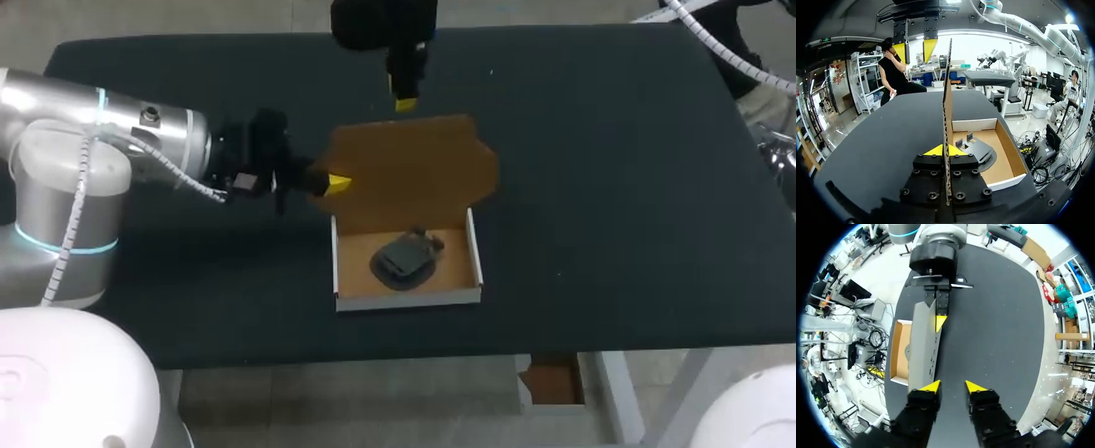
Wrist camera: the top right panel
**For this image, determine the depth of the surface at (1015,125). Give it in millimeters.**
approximately 1418 millimeters

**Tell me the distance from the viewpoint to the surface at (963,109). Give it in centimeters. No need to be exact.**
approximately 42 centimeters

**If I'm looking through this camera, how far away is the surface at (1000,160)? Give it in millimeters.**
approximately 179 millimeters

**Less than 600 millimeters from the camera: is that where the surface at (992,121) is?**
yes

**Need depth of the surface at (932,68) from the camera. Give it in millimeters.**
approximately 4340 millimeters

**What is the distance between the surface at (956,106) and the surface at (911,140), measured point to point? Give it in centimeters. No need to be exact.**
approximately 26 centimeters

